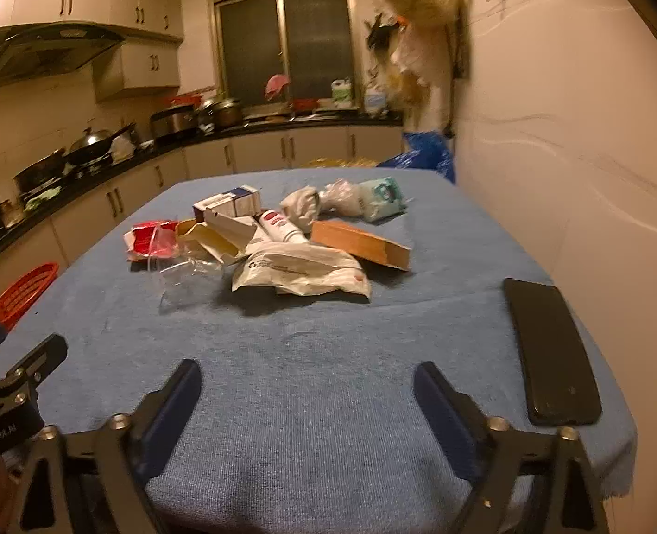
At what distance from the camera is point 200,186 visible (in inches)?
24.38

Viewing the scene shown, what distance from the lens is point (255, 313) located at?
0.23 meters

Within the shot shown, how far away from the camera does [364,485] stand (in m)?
0.12

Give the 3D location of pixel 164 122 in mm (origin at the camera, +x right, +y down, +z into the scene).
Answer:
(-1056, -981, 1470)

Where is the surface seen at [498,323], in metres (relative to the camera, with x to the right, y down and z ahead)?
(0.150, 0.047, 0.214)

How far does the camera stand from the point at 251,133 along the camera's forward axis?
1.56 metres

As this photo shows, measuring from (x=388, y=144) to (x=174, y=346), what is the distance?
166.9 cm

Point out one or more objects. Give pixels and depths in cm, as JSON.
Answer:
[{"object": "green-white packet", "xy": [383, 197], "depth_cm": 39.0}, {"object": "white tube", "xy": [282, 230], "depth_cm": 31.7}]

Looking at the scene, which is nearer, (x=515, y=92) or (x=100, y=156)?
(x=515, y=92)

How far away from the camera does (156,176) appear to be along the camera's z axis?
135.2cm

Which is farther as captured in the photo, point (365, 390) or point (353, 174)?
point (353, 174)

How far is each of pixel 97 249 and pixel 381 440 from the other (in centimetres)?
50.3

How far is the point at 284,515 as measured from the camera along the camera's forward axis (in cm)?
10.0

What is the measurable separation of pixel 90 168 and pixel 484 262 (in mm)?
1588

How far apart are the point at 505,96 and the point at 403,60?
0.42 metres

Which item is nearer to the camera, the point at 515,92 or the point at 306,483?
the point at 306,483

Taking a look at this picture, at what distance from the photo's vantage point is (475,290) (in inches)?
9.99

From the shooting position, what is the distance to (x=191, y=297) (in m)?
0.26
